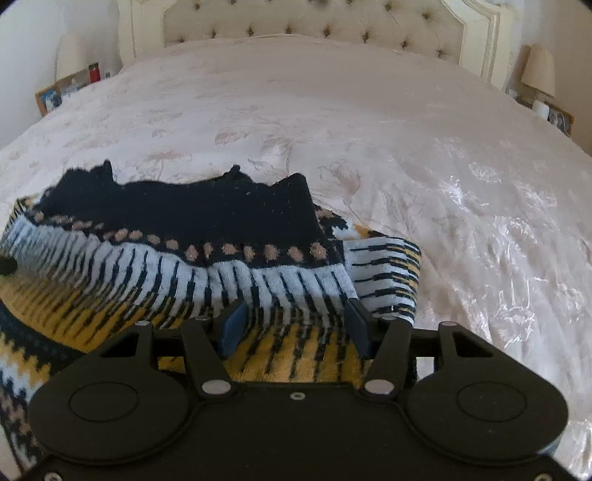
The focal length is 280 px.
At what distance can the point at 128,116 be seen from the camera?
0.40 metres

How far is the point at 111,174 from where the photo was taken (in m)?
0.24

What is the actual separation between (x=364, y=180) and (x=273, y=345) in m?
0.17

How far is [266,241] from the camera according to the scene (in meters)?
0.17

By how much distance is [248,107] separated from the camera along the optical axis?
0.39 metres

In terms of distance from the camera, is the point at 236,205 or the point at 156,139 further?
the point at 156,139

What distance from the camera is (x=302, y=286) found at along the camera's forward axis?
5.77 inches

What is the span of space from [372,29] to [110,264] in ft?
3.67

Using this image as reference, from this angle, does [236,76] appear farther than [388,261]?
Yes

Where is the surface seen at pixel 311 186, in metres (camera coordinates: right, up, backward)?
(0.010, 0.050, -0.233)

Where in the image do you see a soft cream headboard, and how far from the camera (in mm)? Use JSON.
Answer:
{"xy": [315, 26], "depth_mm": 801}

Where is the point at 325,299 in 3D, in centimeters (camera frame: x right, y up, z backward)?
(1.3, -2.9, -14.2)

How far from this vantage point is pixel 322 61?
591 mm

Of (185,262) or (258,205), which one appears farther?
(258,205)

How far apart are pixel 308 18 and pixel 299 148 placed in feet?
2.96

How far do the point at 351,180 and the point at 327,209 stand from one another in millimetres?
48

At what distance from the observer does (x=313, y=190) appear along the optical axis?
229mm

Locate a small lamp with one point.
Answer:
(538, 70)

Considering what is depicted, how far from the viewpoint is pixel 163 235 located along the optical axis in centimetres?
17.4
